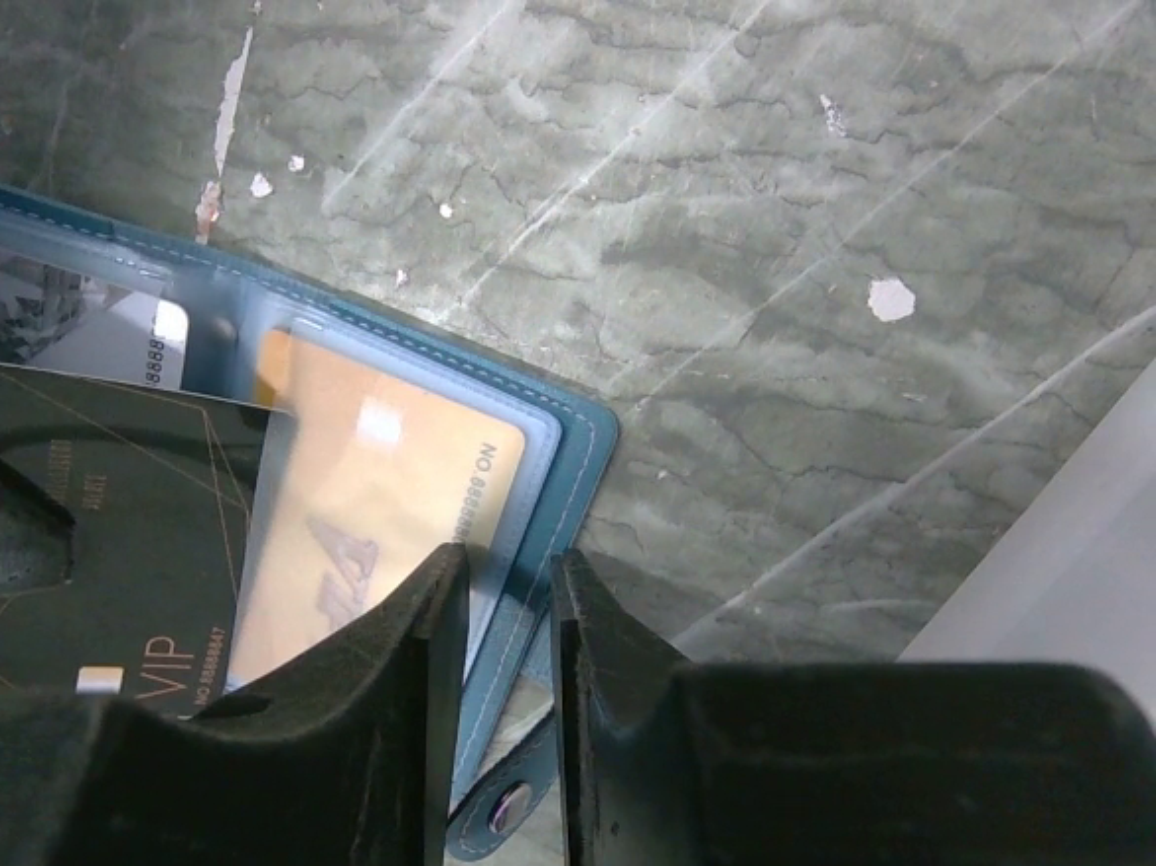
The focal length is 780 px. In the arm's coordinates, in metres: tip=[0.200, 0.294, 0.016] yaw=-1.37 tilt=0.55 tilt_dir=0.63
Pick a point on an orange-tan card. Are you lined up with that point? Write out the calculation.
Orange-tan card: at (399, 472)
Spot straight below the gripper: (523, 555)
Error right in the picture ≈ -0.024 m
Error up in the picture ≈ 0.015 m
Picture right, in the arm's axes = (cos(yaw), sin(yaw)) = (cos(-1.37), sin(-1.37)) = (0.199, -0.980)
Picture up, in the arm's axes = (-sin(yaw), cos(yaw)) = (0.980, 0.199)
Move = error right × picture right + error up × picture up = -0.024 × (0.199, -0.980) + 0.015 × (0.980, 0.199) = (0.010, 0.027) m
Goal = tip + move = (0.200, 0.294) + (0.010, 0.027) = (0.210, 0.321) m
Distance to move = √(0.010² + 0.027²) = 0.029 m
Lined up (within 0.02 m)? 0.029 ≥ 0.02, so no
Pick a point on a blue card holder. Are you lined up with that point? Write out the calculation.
Blue card holder: at (233, 296)
Spot straight below the gripper: (523, 555)
Error right in the picture ≈ -0.056 m
Error up in the picture ≈ 0.047 m
Picture right, in the arm's axes = (cos(yaw), sin(yaw)) = (cos(-1.37), sin(-1.37)) = (0.199, -0.980)
Picture up, in the arm's axes = (-sin(yaw), cos(yaw)) = (0.980, 0.199)
Move = error right × picture right + error up × picture up = -0.056 × (0.199, -0.980) + 0.047 × (0.980, 0.199) = (0.035, 0.064) m
Goal = tip + move = (0.200, 0.294) + (0.035, 0.064) = (0.235, 0.358) m
Distance to move = √(0.035² + 0.064²) = 0.073 m
Lined up (within 0.02 m)? 0.073 ≥ 0.02, so no
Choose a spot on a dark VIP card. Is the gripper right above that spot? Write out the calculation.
Dark VIP card: at (154, 468)
Spot straight below the gripper: (523, 555)
Error right in the picture ≈ -0.069 m
Error up in the picture ≈ 0.015 m
Picture right, in the arm's axes = (cos(yaw), sin(yaw)) = (cos(-1.37), sin(-1.37)) = (0.199, -0.980)
Picture up, in the arm's axes = (-sin(yaw), cos(yaw)) = (0.980, 0.199)
Move = error right × picture right + error up × picture up = -0.069 × (0.199, -0.980) + 0.015 × (0.980, 0.199) = (0.001, 0.071) m
Goal = tip + move = (0.200, 0.294) + (0.001, 0.071) = (0.201, 0.365) m
Distance to move = √(0.001² + 0.071²) = 0.071 m
Lined up (within 0.02 m)? 0.071 ≥ 0.02, so no
